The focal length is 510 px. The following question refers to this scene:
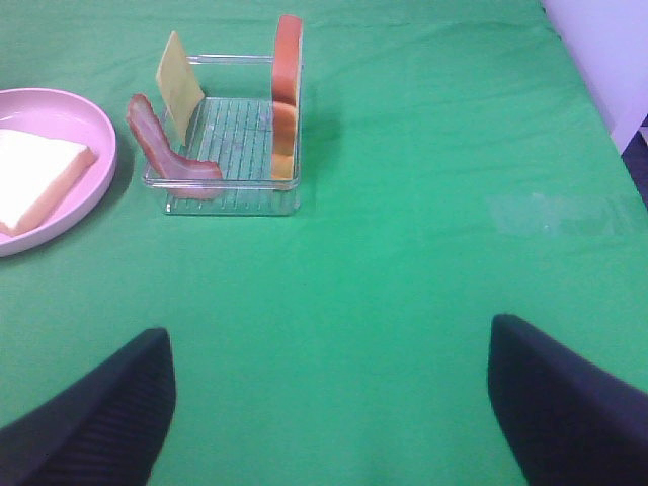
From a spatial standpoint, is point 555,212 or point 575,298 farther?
point 555,212

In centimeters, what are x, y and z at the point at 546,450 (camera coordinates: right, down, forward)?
(4.2, 4.2, 9.6)

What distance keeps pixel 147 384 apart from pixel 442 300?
330 millimetres

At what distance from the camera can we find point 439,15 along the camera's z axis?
2.248ft

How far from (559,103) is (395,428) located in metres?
0.416

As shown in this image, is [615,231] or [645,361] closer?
[645,361]

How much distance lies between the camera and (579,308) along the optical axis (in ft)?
1.321

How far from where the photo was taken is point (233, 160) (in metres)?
0.500

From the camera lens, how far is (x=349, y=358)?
1.217 feet

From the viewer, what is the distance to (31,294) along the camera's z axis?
0.398 m

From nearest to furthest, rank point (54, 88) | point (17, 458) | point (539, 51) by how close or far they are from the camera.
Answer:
point (17, 458) < point (54, 88) < point (539, 51)

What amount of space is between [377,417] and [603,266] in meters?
0.236

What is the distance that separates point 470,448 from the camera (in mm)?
334

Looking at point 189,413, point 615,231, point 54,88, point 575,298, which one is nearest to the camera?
point 189,413

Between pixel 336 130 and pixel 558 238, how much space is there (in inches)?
9.40

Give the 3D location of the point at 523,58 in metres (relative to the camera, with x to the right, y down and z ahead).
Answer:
(0.244, -0.205, 0.625)

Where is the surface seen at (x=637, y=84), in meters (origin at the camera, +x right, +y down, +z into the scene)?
(0.316, -0.142, 0.516)

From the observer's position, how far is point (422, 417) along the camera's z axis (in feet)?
1.132

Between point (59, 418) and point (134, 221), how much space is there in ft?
1.282

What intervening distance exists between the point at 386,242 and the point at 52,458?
1.257ft

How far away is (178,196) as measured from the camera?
455 millimetres

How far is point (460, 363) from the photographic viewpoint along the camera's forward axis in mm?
371

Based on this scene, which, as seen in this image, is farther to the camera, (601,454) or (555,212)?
(555,212)
